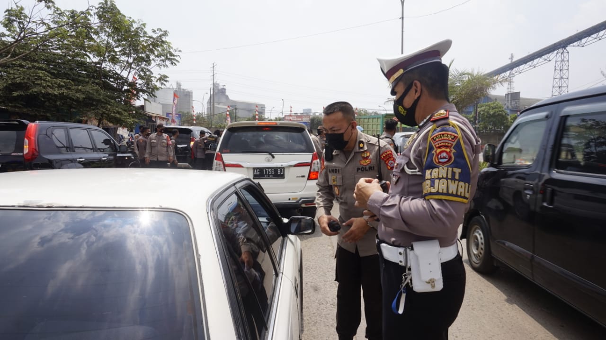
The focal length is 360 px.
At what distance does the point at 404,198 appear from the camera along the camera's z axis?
1.54 metres

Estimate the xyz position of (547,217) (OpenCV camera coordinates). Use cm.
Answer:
(195, 38, 288)

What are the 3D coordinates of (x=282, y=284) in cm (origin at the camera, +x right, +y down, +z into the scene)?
(-11, 63, 197)

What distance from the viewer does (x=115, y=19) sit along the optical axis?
1423 cm

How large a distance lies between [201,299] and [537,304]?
12.0 feet

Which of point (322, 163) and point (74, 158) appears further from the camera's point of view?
point (74, 158)

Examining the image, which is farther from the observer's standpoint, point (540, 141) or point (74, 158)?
point (74, 158)

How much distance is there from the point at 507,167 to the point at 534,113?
58 cm

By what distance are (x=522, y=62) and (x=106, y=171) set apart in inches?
3018

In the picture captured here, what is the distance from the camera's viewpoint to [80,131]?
694cm

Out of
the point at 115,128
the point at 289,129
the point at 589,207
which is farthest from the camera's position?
the point at 115,128

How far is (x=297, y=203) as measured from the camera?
18.5ft

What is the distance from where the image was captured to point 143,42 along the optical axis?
53.0ft

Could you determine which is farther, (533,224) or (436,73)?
(533,224)

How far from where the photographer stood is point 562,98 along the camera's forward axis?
10.1ft

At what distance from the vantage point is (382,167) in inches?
100

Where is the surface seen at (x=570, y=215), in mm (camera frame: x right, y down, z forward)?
(1945, 333, 2619)

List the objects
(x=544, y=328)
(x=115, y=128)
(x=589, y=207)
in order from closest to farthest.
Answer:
(x=589, y=207)
(x=544, y=328)
(x=115, y=128)

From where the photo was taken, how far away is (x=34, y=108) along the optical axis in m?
13.6

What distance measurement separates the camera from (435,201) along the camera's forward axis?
4.61ft

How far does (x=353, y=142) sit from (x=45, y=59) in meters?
16.4

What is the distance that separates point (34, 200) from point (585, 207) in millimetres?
3161

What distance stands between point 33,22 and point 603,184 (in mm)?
9966
